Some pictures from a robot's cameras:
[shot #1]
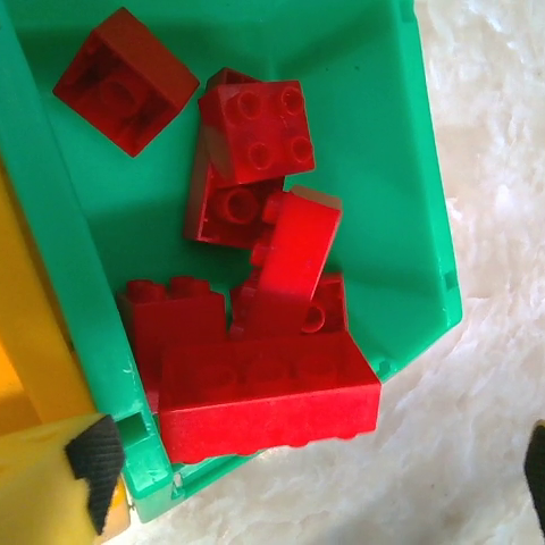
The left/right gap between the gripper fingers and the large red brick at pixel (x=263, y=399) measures 1.6 cm to the left.
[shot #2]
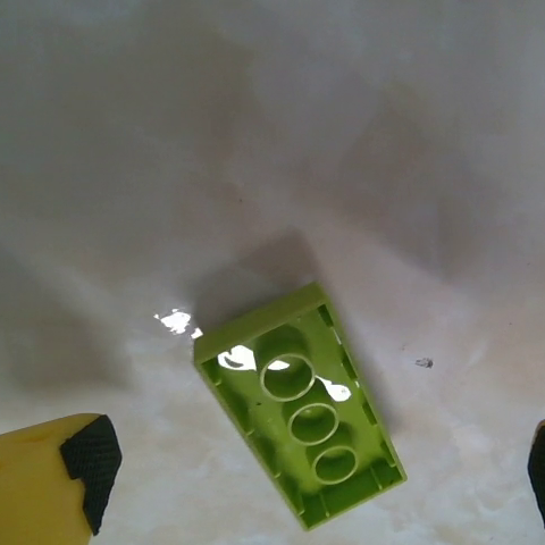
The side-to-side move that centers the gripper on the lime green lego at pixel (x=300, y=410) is 0.5 cm to the left.
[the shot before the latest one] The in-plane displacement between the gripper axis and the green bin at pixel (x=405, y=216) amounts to 2.9 cm to the right and 2.3 cm up.
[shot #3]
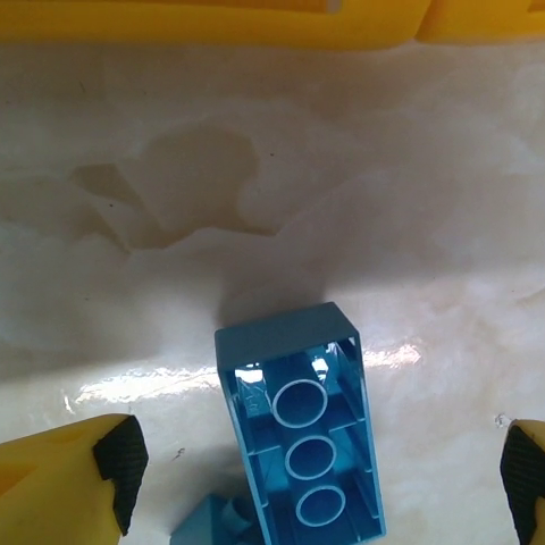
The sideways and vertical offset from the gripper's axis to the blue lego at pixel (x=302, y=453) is 0.5 cm to the left and 1.5 cm down.
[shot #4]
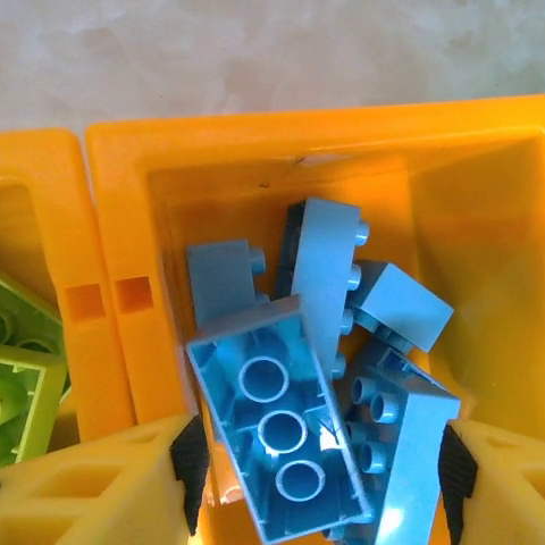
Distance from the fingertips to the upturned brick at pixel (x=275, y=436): 2.9 cm.
